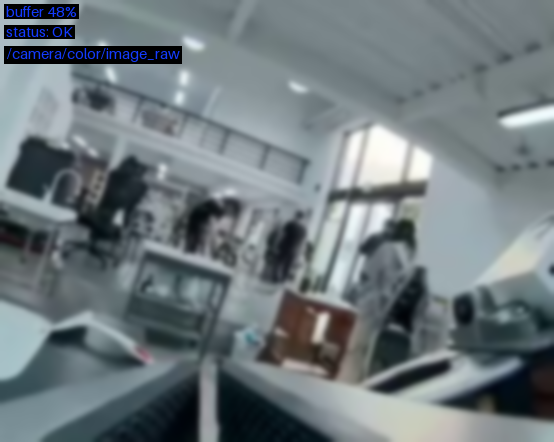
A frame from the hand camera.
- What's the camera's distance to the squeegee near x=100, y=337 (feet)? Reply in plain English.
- Around 1.8 feet.
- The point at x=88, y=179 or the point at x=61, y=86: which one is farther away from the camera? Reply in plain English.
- The point at x=88, y=179.
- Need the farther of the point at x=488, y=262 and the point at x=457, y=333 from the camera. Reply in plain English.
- The more distant is the point at x=488, y=262.
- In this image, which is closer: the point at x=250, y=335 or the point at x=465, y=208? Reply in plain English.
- The nearer one is the point at x=250, y=335.
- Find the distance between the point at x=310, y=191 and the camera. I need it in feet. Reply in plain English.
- 18.9 feet, roughly.
